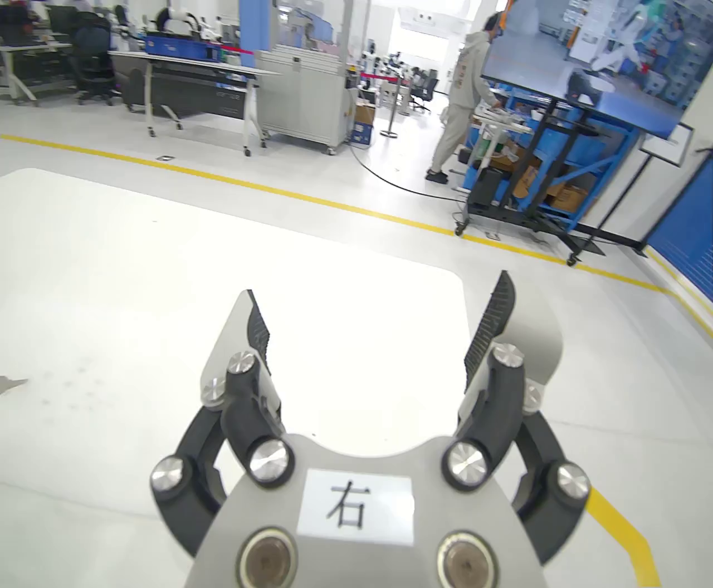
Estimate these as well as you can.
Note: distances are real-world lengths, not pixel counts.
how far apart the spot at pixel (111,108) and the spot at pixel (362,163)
About 387.3 cm

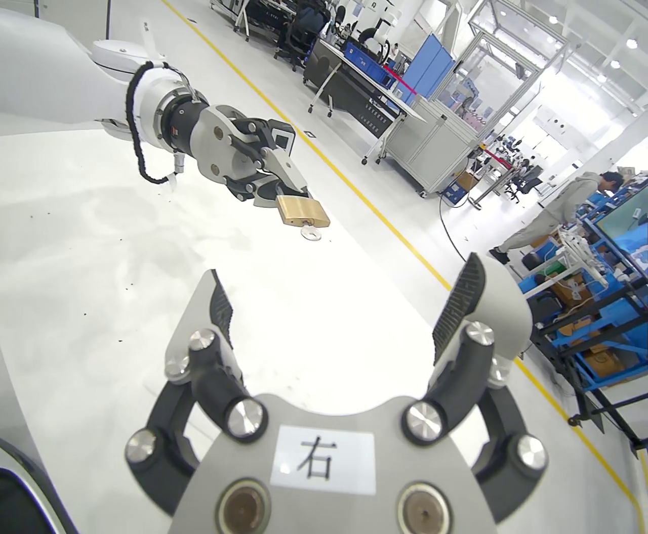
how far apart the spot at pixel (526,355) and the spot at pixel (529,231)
About 147.8 cm

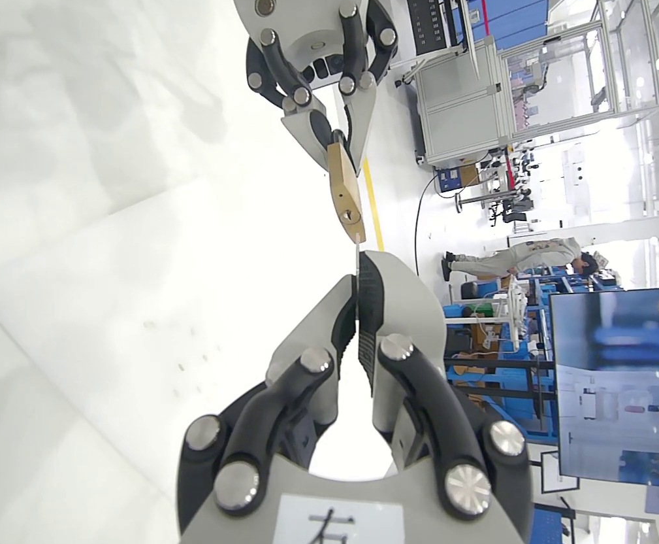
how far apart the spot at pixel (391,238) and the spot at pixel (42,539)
About 240.1 cm

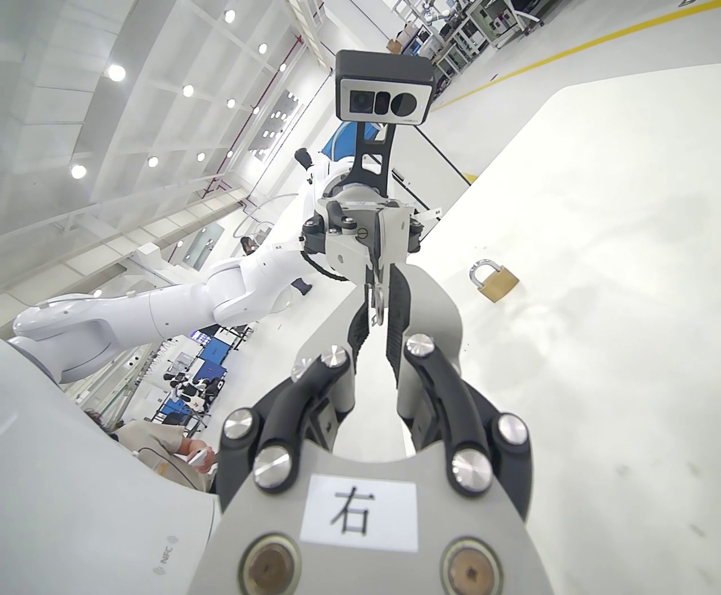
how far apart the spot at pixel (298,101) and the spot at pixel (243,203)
About 259.2 cm

